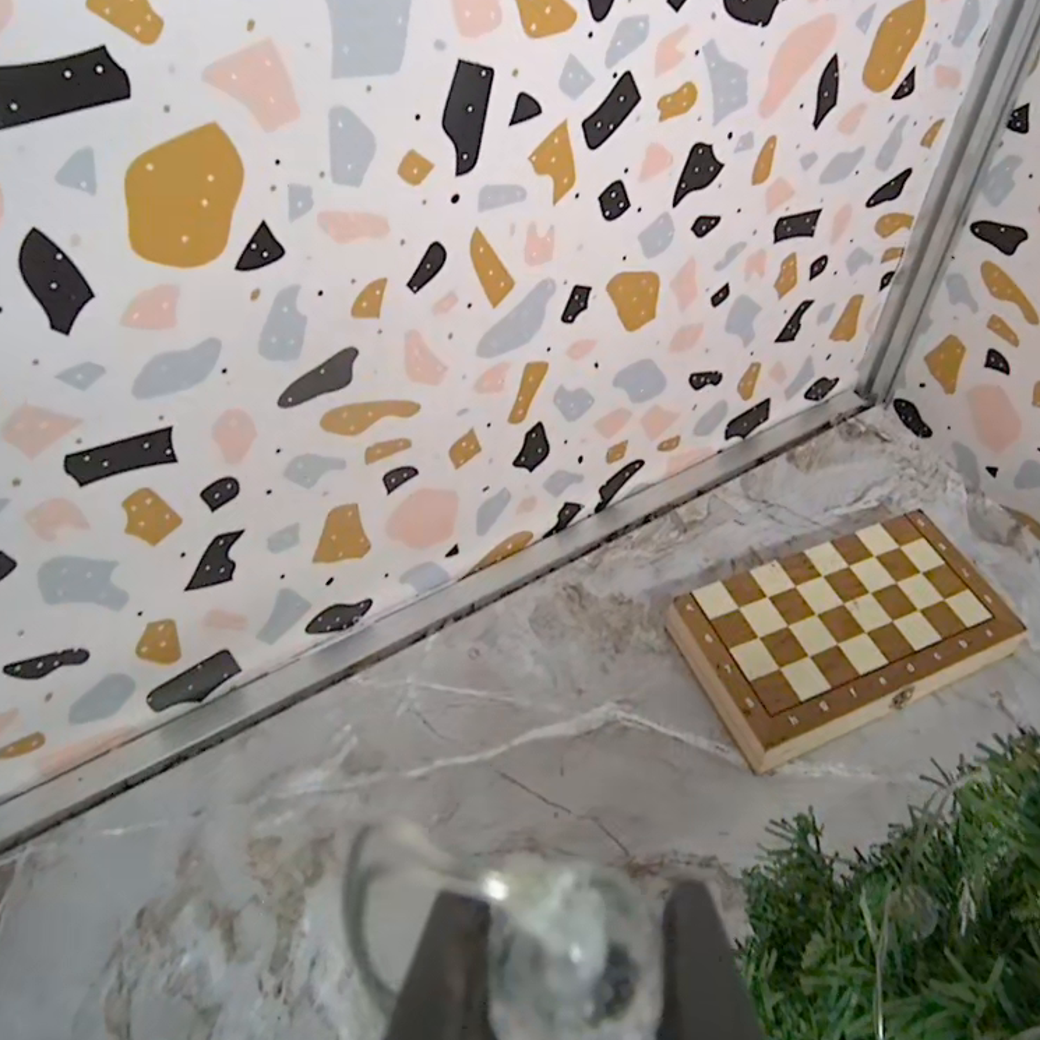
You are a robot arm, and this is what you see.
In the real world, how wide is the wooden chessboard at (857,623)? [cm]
Approximately 12.3 cm.
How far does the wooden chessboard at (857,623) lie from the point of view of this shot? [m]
That's 0.677 m.
